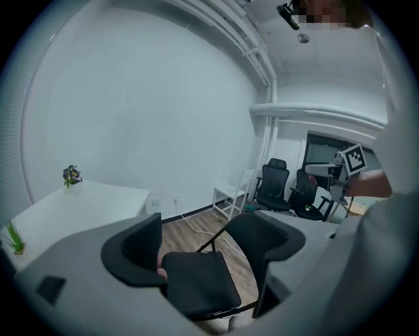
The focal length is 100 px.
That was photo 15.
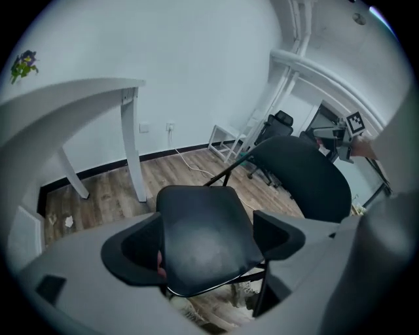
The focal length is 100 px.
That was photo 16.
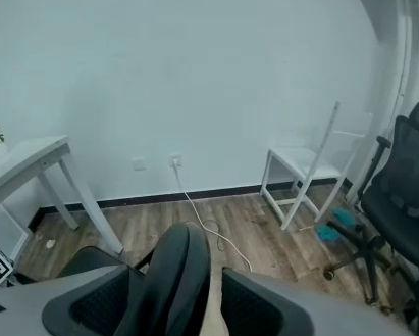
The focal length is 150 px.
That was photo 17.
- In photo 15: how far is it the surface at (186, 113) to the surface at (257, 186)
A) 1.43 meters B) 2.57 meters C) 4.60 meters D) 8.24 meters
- A)
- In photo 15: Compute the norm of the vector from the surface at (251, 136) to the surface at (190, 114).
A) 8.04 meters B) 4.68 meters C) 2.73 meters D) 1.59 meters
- D)
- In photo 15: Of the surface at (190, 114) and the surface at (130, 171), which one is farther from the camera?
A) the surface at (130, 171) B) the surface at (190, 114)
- B)
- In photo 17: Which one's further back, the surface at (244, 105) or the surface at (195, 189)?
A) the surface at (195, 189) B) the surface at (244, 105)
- A)
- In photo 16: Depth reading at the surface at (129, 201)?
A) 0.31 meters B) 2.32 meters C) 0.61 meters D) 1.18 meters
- C)
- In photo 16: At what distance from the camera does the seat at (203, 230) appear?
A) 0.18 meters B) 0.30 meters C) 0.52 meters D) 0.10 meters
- B)
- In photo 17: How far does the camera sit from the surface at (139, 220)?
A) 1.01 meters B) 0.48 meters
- A)
